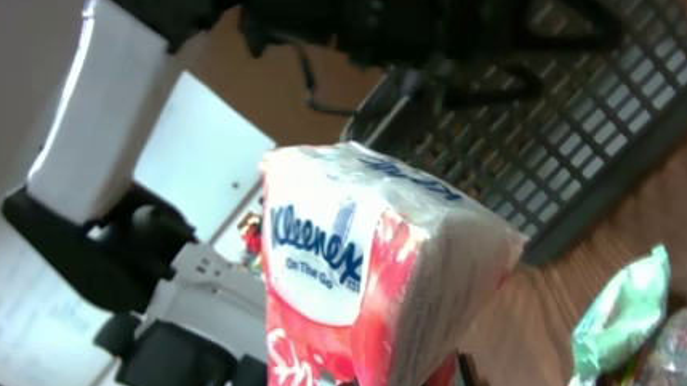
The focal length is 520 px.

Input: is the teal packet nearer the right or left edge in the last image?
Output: right
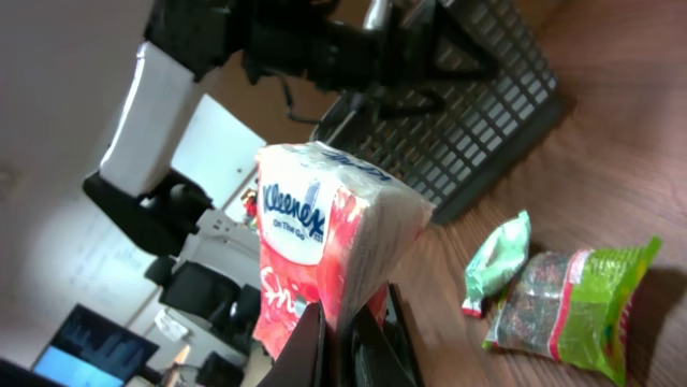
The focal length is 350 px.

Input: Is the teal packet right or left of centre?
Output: right
